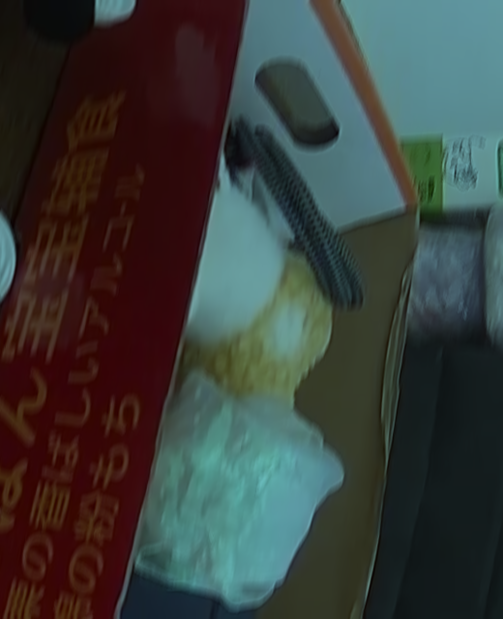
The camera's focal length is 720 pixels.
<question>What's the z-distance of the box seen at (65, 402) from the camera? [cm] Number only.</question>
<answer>17.1</answer>
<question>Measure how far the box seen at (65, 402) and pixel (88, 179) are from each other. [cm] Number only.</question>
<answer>6.6</answer>
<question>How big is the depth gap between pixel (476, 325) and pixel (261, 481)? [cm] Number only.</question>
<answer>38.0</answer>
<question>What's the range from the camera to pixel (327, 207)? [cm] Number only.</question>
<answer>40.3</answer>
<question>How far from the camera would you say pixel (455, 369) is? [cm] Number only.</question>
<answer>53.4</answer>
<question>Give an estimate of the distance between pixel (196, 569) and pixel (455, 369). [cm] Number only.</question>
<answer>38.3</answer>
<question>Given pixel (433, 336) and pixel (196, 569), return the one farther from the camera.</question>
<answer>pixel (433, 336)</answer>
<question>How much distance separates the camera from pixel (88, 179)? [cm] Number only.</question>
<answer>19.8</answer>
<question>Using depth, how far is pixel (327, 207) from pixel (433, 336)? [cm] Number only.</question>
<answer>24.0</answer>
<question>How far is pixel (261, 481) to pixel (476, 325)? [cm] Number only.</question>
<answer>42.3</answer>
